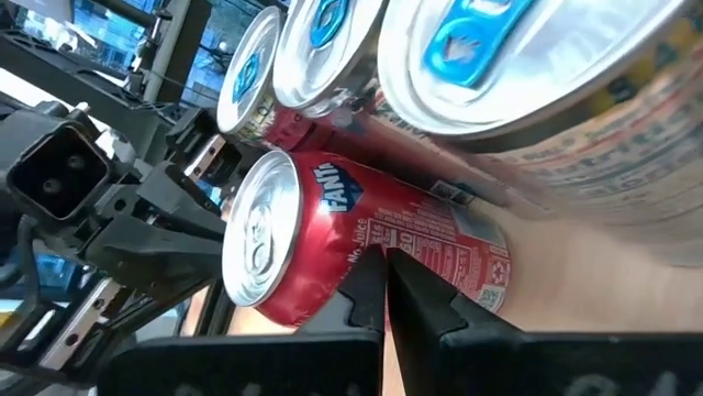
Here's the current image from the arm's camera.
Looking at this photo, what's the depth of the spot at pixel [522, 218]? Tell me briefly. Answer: The range from the camera to the spot at pixel [522, 218] is 17.8 cm.
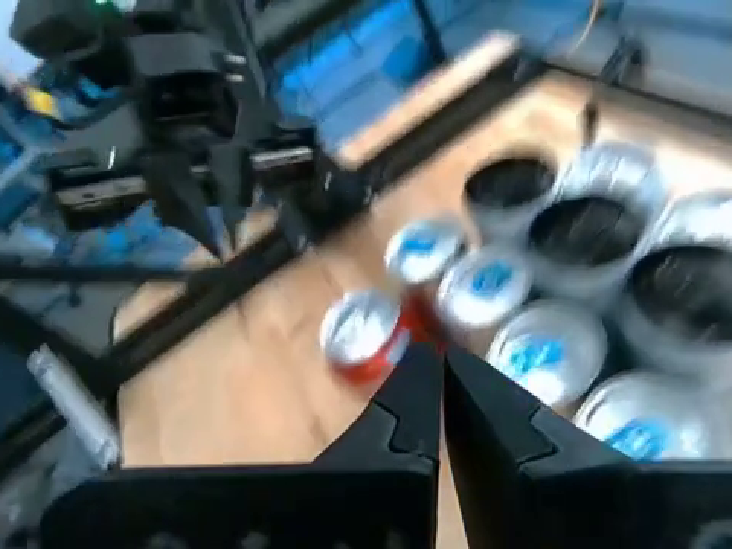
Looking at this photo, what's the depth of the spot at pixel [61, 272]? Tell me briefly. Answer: The range from the camera to the spot at pixel [61, 272] is 57.7 cm.
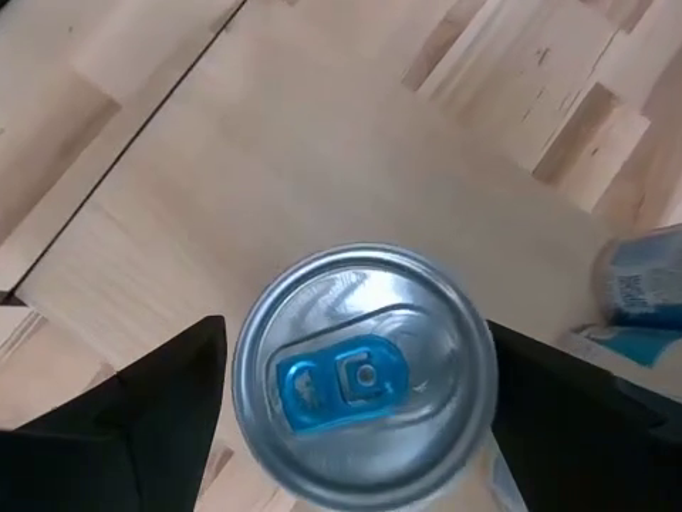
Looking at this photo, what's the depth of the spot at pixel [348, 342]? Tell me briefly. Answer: The range from the camera to the spot at pixel [348, 342] is 8.7 cm.
